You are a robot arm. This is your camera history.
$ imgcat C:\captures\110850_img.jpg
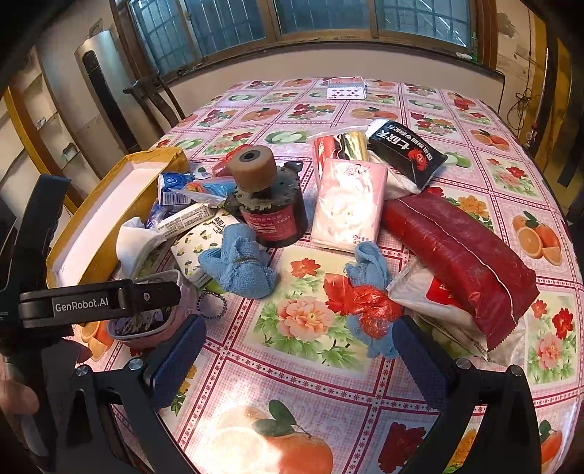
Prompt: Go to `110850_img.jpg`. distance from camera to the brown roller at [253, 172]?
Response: Around 146 millimeters.

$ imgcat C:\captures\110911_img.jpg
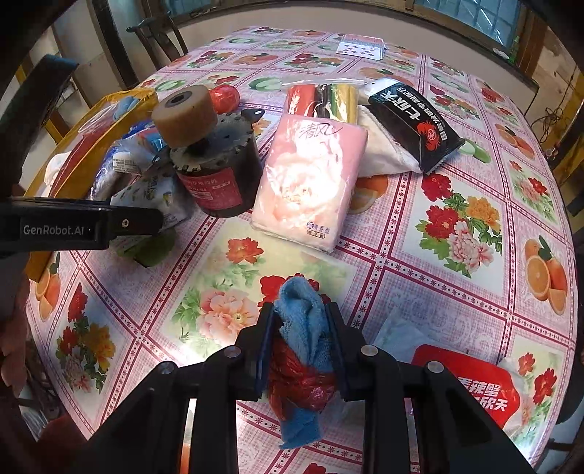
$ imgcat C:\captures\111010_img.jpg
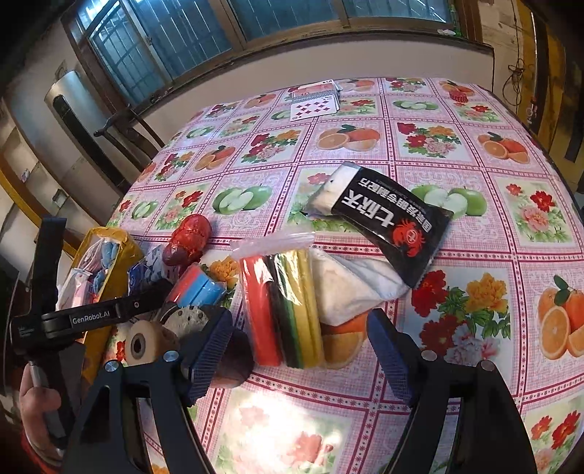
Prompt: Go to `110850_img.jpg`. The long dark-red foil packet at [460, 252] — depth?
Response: Around 128 millimeters.

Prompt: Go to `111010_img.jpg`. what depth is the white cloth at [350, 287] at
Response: Around 145 millimeters.

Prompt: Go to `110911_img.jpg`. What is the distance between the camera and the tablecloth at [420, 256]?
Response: Around 142 millimeters.

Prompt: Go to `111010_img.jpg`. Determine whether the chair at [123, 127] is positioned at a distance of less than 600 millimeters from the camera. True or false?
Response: False.

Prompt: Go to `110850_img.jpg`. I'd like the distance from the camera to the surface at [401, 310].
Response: Around 137 millimeters.

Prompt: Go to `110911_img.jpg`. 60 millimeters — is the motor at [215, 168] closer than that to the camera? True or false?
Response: False.

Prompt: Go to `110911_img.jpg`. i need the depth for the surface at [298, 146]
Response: Around 122 millimeters.

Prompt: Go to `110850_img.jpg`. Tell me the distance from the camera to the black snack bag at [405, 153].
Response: Around 222 millimeters.

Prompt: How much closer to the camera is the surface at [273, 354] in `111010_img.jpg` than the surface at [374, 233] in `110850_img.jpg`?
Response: 30 millimeters.

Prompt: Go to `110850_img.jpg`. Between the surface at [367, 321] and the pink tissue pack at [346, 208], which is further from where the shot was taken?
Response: The pink tissue pack at [346, 208].

